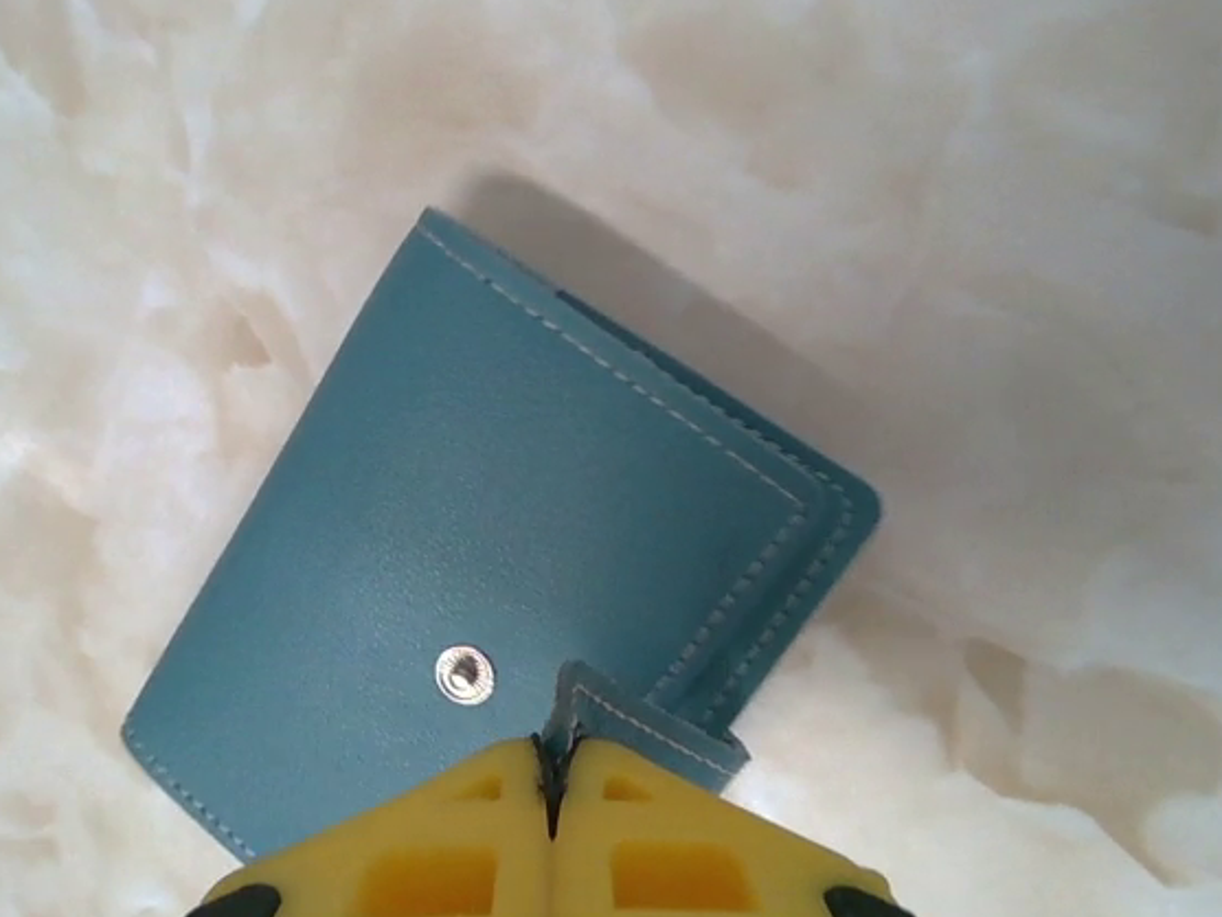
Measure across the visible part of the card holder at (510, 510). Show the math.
True span ~ 8.0 cm
Edges: (261, 489), (739, 765)
Span in the image = sqrt((739 - 261)**2 + (765 - 489)**2) = 552 px
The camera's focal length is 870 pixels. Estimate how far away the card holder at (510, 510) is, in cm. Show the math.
Depth = focal length * true span / span in the image = 870 * 8.0 / 552 = 12.6 cm
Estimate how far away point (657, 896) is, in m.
0.072
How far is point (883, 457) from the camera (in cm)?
12.9
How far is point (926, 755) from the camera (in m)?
0.133
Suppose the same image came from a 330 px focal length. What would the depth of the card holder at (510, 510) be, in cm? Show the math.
Depth = focal length * true span / span in the image = 330 * 8.0 / 552 = 4.8 cm
